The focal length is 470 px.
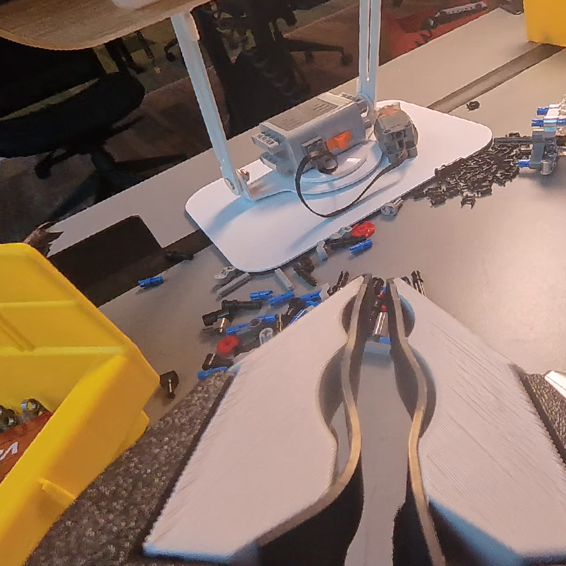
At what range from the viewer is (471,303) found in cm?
23.5

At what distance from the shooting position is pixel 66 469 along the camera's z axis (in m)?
0.192

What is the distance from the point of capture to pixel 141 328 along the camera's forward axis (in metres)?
0.326

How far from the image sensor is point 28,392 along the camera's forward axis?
0.271 meters

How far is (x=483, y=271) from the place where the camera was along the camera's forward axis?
0.250 metres

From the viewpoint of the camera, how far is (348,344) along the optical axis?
10.3 cm

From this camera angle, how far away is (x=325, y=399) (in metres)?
0.090

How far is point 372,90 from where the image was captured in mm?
411

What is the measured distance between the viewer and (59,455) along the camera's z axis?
19.1 cm
